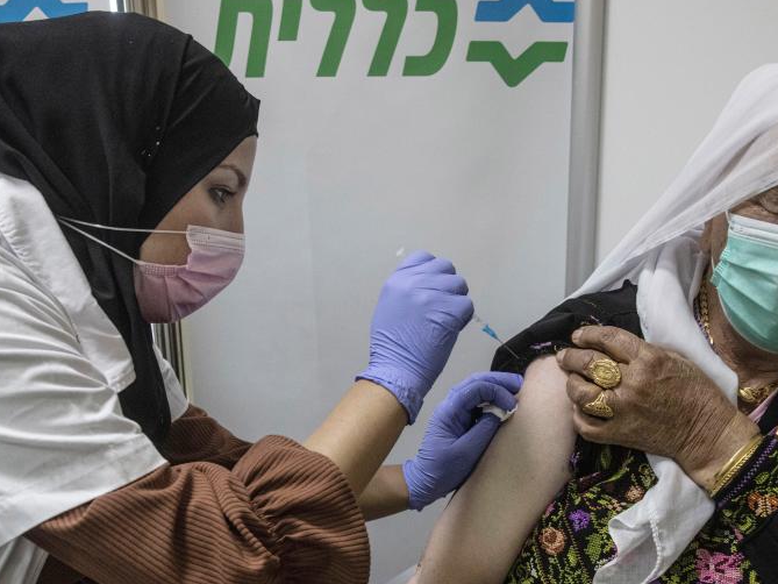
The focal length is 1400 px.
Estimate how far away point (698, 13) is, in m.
1.34
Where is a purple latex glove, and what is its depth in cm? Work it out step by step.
Position in the image: (415, 328)
Opposite edges: (407, 422), (436, 258)
Apparent size = √((436 − 407)² + (422 − 258)²) = 167 px
Actual size ≈ 13.5 cm
Depth = focal length × actual size / apparent size = 1400 × 13.5 / 167 = 113.2 cm
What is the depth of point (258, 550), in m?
0.93
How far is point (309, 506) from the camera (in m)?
0.96
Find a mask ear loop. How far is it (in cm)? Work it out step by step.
Position in the image: (114, 228)
Opposite edges: (56, 219), (186, 234)
Apparent size = √((186 − 56)² + (234 − 219)²) = 131 px
Actual size ≈ 9.7 cm
Depth = focal length × actual size / apparent size = 1400 × 9.7 / 131 = 103.7 cm
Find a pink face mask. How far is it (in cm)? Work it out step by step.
Position in the image: (185, 279)
Opposite edges: (62, 222), (240, 268)
Apparent size = √((240 − 62)² + (268 − 222)²) = 184 px
Actual size ≈ 14.3 cm
Depth = focal length × actual size / apparent size = 1400 × 14.3 / 184 = 108.8 cm
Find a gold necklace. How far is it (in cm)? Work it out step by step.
Position in the image: (706, 330)
Opposite edges: (697, 289), (761, 403)
Apparent size = √((761 − 697)² + (403 − 289)²) = 131 px
Actual size ≈ 10.7 cm
Depth = focal length × actual size / apparent size = 1400 × 10.7 / 131 = 114.4 cm
